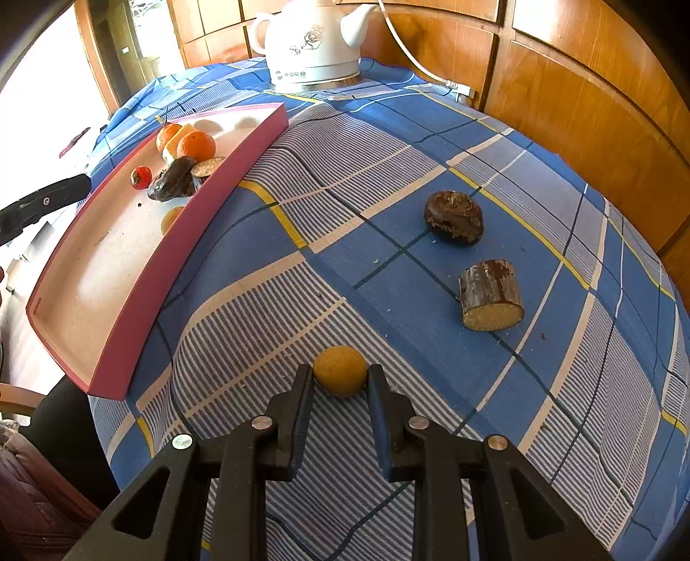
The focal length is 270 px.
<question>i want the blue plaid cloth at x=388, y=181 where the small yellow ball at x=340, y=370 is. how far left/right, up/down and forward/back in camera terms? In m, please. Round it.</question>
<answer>0.04 meters to the left, 0.13 meters down, 0.08 meters back.</answer>
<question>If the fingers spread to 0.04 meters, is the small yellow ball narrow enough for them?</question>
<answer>Yes.</answer>
